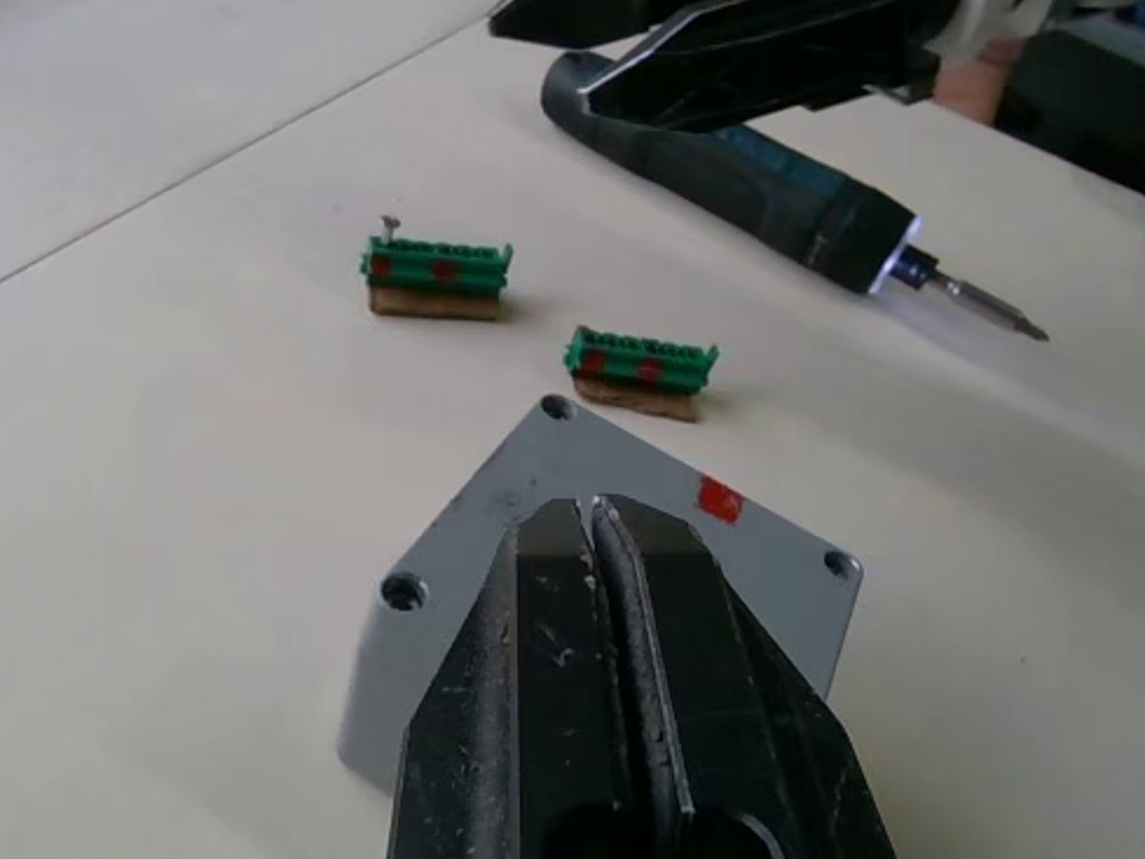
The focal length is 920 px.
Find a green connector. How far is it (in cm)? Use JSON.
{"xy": [602, 356], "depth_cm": 28.4}
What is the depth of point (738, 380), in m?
0.32
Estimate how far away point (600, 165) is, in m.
0.39
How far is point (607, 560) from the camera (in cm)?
7.8
